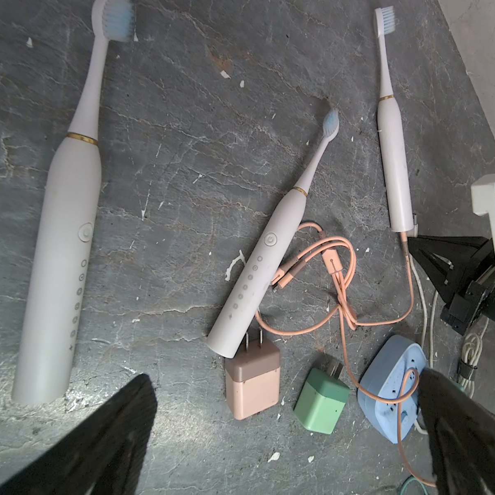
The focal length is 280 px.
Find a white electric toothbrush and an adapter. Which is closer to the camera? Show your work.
White electric toothbrush: at (236, 315), depth ≈ 20.8 cm
Adapter: at (321, 403), depth ≈ 26.0 cm
Depths: 20.8 < 26.0
Answer: white electric toothbrush
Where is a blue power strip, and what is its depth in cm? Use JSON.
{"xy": [401, 354], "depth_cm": 32.3}
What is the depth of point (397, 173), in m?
0.302
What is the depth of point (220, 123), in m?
0.210
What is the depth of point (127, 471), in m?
0.080
